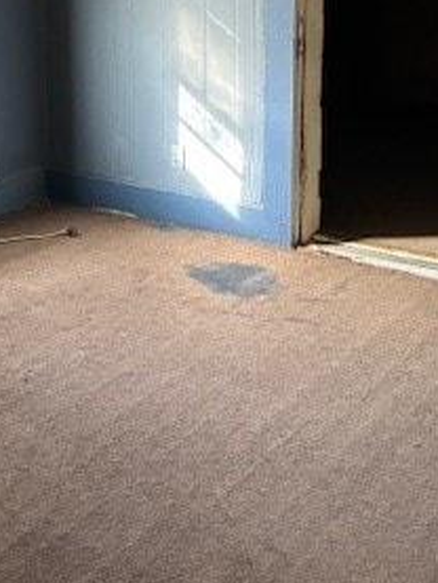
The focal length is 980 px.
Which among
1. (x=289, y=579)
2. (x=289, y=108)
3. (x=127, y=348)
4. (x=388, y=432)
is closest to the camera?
(x=289, y=579)

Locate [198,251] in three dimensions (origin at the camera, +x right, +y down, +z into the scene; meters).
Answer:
(-0.09, -0.18, 4.38)

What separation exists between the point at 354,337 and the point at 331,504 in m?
1.03

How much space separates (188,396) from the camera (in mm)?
3089

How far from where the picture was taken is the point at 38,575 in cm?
230

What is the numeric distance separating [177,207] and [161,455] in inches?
83.3

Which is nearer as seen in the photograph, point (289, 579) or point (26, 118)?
point (289, 579)

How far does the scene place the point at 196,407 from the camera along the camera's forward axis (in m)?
3.03

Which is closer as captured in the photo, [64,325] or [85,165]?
[64,325]

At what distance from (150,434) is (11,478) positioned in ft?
1.39

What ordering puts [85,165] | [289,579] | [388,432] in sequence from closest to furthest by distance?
[289,579]
[388,432]
[85,165]

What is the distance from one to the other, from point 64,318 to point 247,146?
1.27m

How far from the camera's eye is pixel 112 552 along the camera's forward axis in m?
2.38

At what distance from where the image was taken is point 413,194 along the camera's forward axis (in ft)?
16.6

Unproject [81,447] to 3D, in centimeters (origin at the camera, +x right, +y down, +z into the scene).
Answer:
(-39, 43, 280)

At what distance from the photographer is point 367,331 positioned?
3.56 meters

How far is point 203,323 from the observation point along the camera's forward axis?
143 inches

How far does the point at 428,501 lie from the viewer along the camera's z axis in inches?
102

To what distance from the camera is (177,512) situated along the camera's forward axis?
252 centimetres

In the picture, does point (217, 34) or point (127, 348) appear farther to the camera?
point (217, 34)

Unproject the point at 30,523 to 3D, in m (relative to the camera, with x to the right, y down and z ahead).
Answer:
(-0.46, 0.56, 2.47)

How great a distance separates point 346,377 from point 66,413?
0.90m

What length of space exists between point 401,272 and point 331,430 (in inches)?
54.5
